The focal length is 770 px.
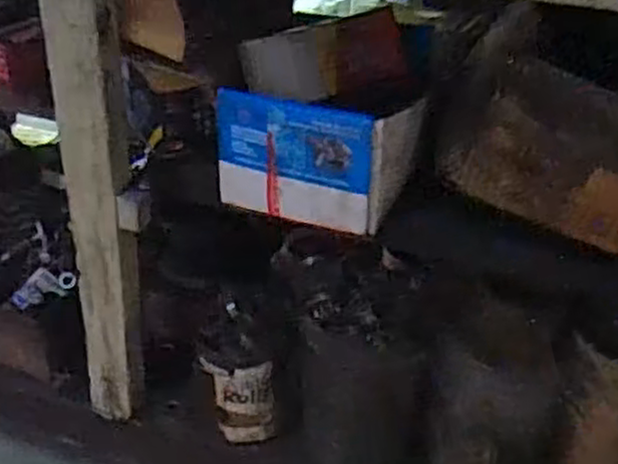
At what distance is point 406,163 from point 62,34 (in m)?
0.393

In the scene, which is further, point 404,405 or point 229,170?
point 404,405

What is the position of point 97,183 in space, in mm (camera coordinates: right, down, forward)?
(-240, -55, 870)

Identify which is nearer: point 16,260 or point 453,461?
point 453,461

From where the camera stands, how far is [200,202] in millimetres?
981

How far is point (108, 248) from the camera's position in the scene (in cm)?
92.5

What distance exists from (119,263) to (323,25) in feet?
1.227

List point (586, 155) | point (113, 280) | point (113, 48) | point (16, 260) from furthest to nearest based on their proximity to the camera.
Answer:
point (16, 260) > point (113, 280) > point (113, 48) > point (586, 155)

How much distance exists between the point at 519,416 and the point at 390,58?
476 millimetres

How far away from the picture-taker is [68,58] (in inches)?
31.11

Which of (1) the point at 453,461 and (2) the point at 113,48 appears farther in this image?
(1) the point at 453,461

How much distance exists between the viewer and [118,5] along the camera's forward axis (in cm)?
80.1

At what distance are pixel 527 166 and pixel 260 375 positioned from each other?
0.439 meters

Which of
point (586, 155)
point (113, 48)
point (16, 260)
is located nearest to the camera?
point (586, 155)

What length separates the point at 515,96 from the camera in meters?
0.742

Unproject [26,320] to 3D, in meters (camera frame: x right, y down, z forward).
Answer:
(-0.416, 0.131, 1.129)

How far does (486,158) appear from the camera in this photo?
31.40 inches

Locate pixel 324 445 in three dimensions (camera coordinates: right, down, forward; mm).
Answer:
(20, 279, 1003)

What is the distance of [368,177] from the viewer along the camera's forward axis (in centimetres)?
78.8

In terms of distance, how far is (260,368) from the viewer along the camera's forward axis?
99.1 cm

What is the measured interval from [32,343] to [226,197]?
18.00 inches

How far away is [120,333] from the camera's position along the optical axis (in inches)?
39.21

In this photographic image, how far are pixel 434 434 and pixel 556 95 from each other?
489 millimetres
